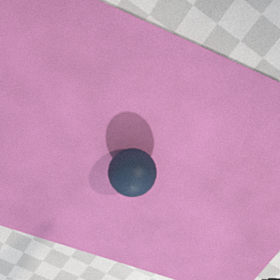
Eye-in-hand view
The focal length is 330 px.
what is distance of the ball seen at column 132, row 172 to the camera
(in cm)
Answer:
22.4 cm
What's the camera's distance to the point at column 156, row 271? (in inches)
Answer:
12.4 in
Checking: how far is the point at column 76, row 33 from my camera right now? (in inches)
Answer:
8.5 in
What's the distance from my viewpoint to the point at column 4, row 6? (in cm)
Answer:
20.8 cm
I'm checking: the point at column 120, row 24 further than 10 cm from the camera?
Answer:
Yep
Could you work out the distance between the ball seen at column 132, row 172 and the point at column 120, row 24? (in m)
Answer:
0.099 m
